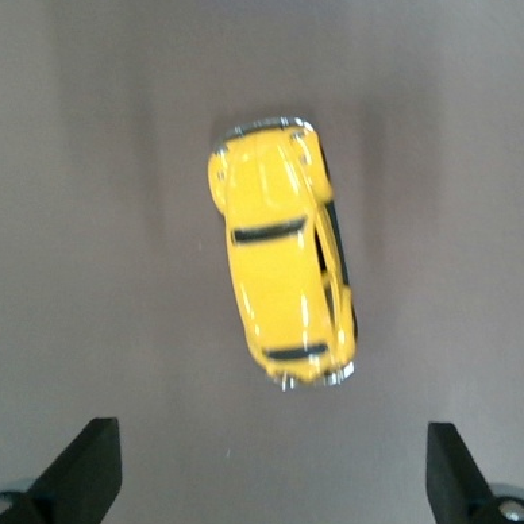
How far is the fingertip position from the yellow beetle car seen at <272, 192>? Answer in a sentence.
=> The Euclidean distance from the gripper fingertips to the yellow beetle car seen at <272, 192> is 8cm.
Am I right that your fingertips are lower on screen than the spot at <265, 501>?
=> No.
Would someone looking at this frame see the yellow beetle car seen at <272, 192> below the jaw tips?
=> No.
